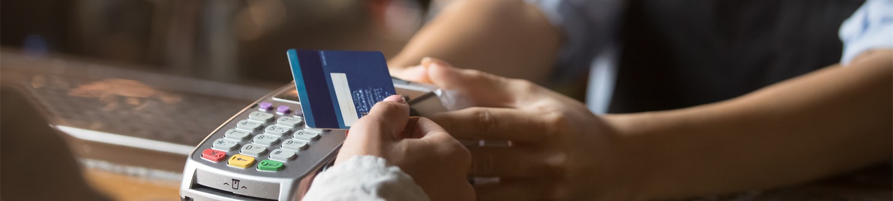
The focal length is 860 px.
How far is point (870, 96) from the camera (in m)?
0.671
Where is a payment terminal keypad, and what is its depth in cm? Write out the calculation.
Location: (263, 139)
Opposite edges: (202, 154), (321, 130)
Apparent span = sqrt((321 - 202)^2 + (154 - 130)^2) = 121 px
Actual span ≈ 6.4 cm
Depth = focal length * actual span / apparent span = 860 * 6.4 / 121 = 45.5 cm
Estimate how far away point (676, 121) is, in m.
0.615
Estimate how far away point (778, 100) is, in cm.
65.4
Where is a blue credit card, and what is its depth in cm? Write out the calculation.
Location: (339, 85)
Opposite edges: (296, 86), (393, 83)
Apparent span = sqrt((393 - 296)^2 + (86 - 83)^2) = 97 px
Actual span ≈ 5.5 cm
Depth = focal length * actual span / apparent span = 860 * 5.5 / 97 = 48.8 cm
